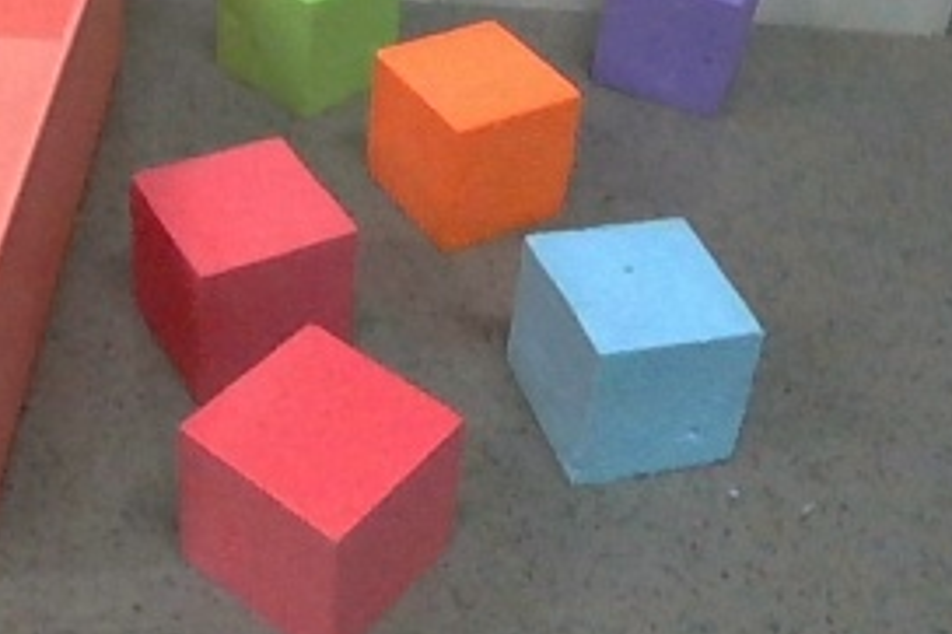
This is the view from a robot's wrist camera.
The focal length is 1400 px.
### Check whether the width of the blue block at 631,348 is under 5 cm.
no

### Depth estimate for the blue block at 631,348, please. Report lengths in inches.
17.0 in

